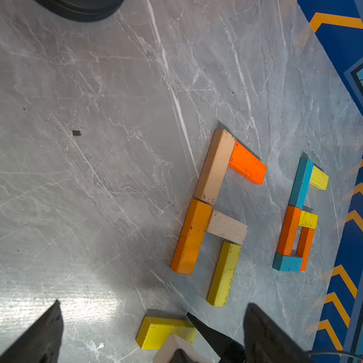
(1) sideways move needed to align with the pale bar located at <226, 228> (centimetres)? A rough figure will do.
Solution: right: 10
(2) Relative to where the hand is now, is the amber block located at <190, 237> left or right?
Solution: right
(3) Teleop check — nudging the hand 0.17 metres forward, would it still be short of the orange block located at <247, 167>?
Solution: yes
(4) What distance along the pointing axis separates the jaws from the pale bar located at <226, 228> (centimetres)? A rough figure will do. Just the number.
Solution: 19
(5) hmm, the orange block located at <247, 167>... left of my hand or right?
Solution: right
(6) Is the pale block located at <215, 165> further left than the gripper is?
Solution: no
